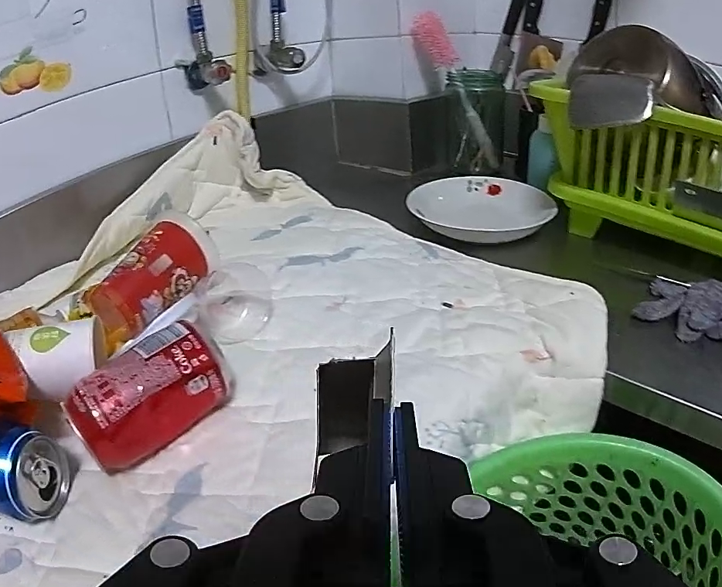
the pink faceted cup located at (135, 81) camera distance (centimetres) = No pink faceted cup in this image.
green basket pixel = (657, 495)
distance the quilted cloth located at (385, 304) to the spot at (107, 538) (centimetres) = 29
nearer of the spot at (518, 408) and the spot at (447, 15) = spot at (518, 408)
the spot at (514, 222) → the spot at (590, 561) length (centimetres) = 53
